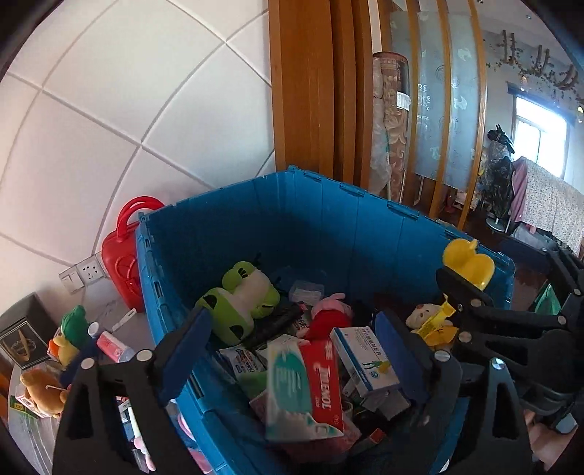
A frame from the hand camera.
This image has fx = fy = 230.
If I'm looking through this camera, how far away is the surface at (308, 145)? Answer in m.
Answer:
It's roughly 0.730 m from the lens.
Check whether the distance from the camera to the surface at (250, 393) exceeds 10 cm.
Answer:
yes
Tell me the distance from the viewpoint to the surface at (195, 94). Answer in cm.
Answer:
50.8 cm from the camera.
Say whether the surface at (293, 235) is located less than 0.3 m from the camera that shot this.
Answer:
no
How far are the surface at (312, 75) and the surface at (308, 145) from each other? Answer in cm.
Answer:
About 25.7 cm, straight-line.
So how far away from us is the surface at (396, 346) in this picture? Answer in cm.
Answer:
Depth: 8.5 cm.
